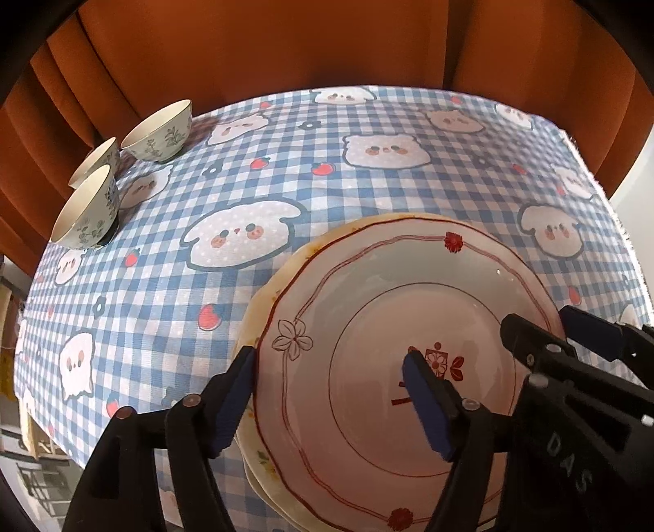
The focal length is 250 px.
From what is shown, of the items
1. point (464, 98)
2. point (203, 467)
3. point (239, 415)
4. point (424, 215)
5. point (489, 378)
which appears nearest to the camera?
point (203, 467)

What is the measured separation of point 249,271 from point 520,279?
0.20 metres

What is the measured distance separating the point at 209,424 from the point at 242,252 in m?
0.16

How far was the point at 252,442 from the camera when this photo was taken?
10.2 centimetres

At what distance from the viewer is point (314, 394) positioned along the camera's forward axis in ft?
0.38

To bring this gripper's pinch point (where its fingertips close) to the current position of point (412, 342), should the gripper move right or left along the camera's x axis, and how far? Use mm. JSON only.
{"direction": "right", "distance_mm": 47}

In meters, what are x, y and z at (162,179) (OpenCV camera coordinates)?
(-0.239, -0.153, 0.277)

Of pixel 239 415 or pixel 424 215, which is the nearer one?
pixel 239 415

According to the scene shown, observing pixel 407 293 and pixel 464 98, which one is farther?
pixel 464 98

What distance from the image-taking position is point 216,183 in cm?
25.1

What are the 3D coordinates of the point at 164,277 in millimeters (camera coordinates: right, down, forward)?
(-156, -8, 200)

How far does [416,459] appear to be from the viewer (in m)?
0.10

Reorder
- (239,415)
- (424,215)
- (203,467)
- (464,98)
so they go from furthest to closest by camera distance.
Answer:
1. (464,98)
2. (424,215)
3. (239,415)
4. (203,467)

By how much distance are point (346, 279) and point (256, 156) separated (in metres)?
0.22

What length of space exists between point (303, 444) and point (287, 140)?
0.32 meters

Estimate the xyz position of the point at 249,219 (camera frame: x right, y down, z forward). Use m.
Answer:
(-0.075, -0.062, 0.220)

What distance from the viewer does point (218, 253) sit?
0.676ft

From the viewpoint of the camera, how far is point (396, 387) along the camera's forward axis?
0.12 metres

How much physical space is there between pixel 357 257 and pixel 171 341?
160 millimetres

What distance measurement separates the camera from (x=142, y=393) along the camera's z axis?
0.15m

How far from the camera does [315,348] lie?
0.12 meters

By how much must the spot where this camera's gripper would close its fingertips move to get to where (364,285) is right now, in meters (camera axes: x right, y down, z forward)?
(0.020, -0.035, 0.009)

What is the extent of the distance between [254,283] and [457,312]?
146 mm

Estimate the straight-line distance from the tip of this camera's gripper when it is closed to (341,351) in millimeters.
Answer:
8

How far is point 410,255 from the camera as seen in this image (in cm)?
13.9

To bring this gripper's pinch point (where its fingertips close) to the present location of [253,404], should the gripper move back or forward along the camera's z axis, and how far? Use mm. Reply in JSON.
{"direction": "back", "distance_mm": 26}

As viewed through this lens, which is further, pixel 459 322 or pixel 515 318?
pixel 459 322
